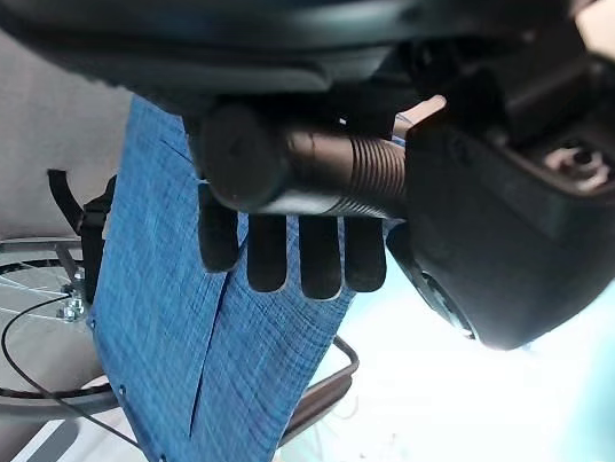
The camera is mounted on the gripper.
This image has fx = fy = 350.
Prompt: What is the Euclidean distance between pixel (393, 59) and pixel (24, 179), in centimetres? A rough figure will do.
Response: 89 cm.

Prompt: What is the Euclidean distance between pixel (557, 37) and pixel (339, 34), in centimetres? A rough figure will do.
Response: 3 cm.

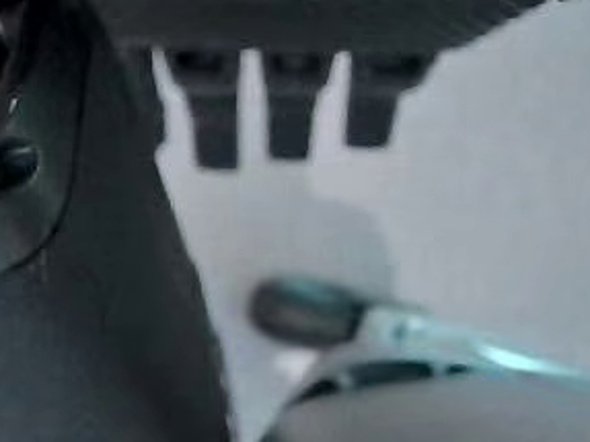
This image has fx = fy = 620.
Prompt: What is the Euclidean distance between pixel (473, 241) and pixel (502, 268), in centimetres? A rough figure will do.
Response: 4 cm.

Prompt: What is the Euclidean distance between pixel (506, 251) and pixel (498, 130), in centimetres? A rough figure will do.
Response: 12 cm.

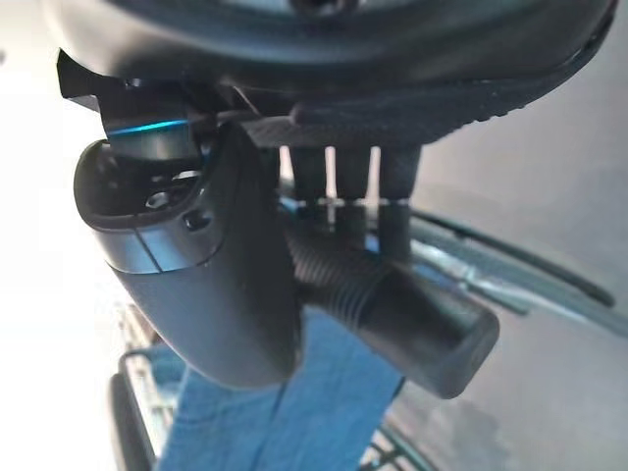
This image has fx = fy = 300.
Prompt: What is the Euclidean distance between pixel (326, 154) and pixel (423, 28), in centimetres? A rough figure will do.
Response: 9 cm.

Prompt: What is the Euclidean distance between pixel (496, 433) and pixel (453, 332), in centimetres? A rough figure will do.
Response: 84 cm.

